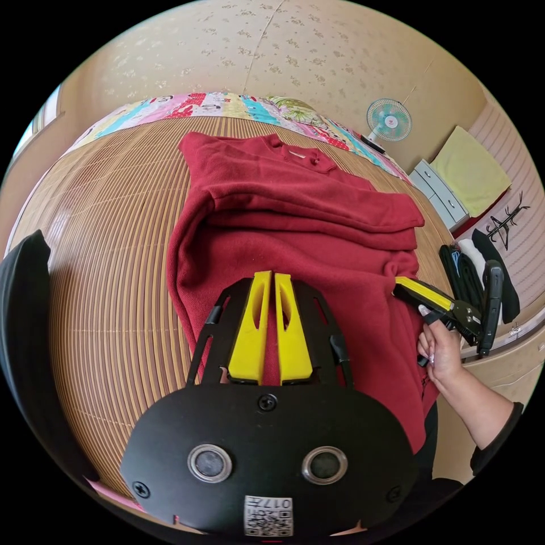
Operator: Could you check if the surface at [131, 286] is closer to the camera than 8 cm? Answer yes or no.
Robot: no
Operator: Estimate depth: the surface at [293, 327]. Use cm.
Robot: 8.2
Operator: Is the camera closer to the surface at [213, 405] than to the surface at [151, 288]? Answer yes or no.
Robot: yes
Operator: camera to the surface at [167, 313] distance pls
Use cm.
Robot: 13.7
Operator: Depth-wise, the surface at [154, 237] or the surface at [158, 297]: which comes first?
Robot: surface at [158, 297]
Operator: Find the real distance, not the image one, between the surface at [151, 288] and the surface at [293, 327]. Use cm.
Robot: 15.1
Operator: I'd like to know the distance between the surface at [131, 286] and the surface at [213, 405]. Use cm.
Robot: 16.5
